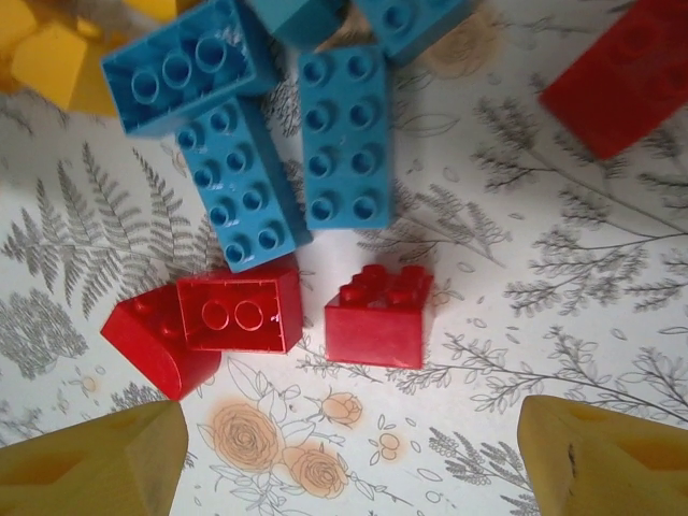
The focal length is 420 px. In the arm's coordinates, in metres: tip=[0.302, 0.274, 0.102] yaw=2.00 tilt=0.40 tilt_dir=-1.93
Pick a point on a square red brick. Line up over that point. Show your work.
Square red brick: at (377, 311)
Spot straight below the gripper: (386, 352)
Gap right in the picture ≈ -0.003 m
Gap up in the picture ≈ 0.013 m
Picture right, in the arm's axes = (cos(yaw), sin(yaw)) = (cos(2.00), sin(2.00)) = (-0.416, 0.909)
Picture up, in the arm's axes = (-sin(yaw), cos(yaw)) = (-0.909, -0.416)
Move = gap right × picture right + gap up × picture up = -0.003 × (-0.416, 0.909) + 0.013 × (-0.909, -0.416) = (-0.011, -0.008) m
Goal = tip + move = (0.302, 0.274) + (-0.011, -0.008) = (0.291, 0.266) m
Length of the move = √((-0.011)² + (-0.008)²) = 0.014 m
Lined up before moving (within 0.02 m)? 0.014 < 0.02, so yes
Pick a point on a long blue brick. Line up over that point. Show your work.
Long blue brick: at (344, 140)
Spot straight below the gripper: (386, 352)
Gap right in the picture ≈ -0.020 m
Gap up in the picture ≈ 0.067 m
Picture right, in the arm's axes = (cos(yaw), sin(yaw)) = (cos(2.00), sin(2.00)) = (-0.416, 0.909)
Picture up, in the arm's axes = (-sin(yaw), cos(yaw)) = (-0.909, -0.416)
Move = gap right × picture right + gap up × picture up = -0.020 × (-0.416, 0.909) + 0.067 × (-0.909, -0.416) = (-0.053, -0.046) m
Goal = tip + move = (0.302, 0.274) + (-0.053, -0.046) = (0.249, 0.228) m
Length of the move = √((-0.053)² + (-0.046)²) = 0.070 m
Lined up before moving (within 0.02 m)? 0.070 ≥ 0.02, so no
